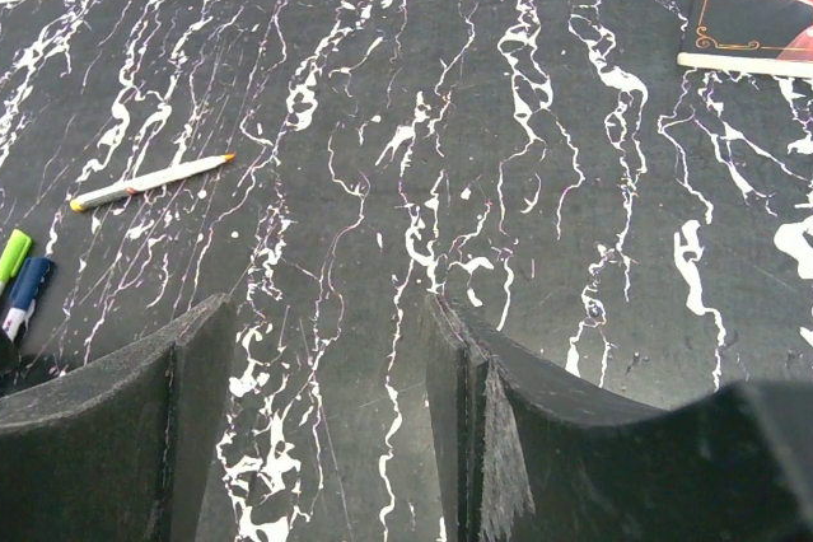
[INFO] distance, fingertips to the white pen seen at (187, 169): 28.9 cm
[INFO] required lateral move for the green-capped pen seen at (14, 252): left
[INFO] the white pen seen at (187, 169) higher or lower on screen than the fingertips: higher
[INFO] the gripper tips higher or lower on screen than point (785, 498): higher
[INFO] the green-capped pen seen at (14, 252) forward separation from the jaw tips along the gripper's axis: 18.1 cm
